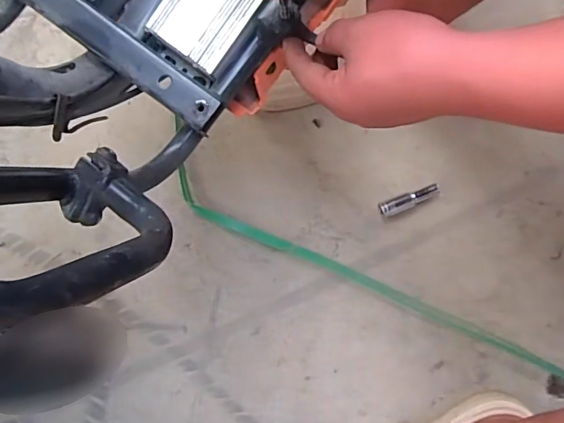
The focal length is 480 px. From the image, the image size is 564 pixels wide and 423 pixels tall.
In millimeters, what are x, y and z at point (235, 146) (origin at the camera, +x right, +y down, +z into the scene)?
(-61, -84, 632)

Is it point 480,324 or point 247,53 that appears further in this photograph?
point 480,324

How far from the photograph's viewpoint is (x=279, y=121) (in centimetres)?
63.9

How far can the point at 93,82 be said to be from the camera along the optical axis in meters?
0.37

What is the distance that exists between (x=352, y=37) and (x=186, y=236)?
0.39m

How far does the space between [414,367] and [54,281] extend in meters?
0.50

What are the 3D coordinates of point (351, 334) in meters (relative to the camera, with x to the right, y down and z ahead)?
(0.086, 0.152, 0.597)

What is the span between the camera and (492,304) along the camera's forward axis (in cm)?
59.3

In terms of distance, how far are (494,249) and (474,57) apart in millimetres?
396

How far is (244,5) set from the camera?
0.37 metres

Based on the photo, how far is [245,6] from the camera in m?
0.37

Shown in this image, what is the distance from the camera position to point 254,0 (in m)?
0.37

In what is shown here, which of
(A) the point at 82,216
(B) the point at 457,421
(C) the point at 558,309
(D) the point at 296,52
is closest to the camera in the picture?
(A) the point at 82,216

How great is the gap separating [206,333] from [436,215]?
12.85 inches

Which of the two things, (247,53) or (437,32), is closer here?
(437,32)

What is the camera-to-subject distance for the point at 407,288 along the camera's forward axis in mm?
599

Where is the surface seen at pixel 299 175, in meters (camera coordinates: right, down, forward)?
(0.022, -0.047, 0.631)

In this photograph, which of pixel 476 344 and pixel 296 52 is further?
pixel 476 344

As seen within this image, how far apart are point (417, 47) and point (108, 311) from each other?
0.49m

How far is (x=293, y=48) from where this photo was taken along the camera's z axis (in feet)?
1.19

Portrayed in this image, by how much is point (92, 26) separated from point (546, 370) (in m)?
0.59

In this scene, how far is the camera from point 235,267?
0.61 meters

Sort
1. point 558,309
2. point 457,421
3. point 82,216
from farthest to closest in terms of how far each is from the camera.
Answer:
1. point 558,309
2. point 457,421
3. point 82,216
